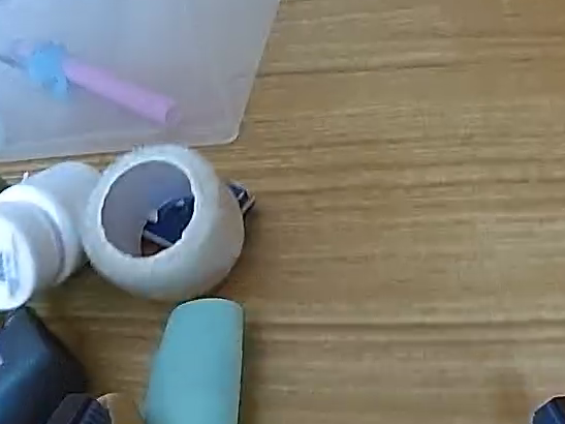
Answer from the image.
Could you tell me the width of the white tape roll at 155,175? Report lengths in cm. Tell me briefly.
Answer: Just about 4.2 cm.
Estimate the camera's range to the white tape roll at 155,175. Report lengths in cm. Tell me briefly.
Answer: Looks like 16.2 cm.
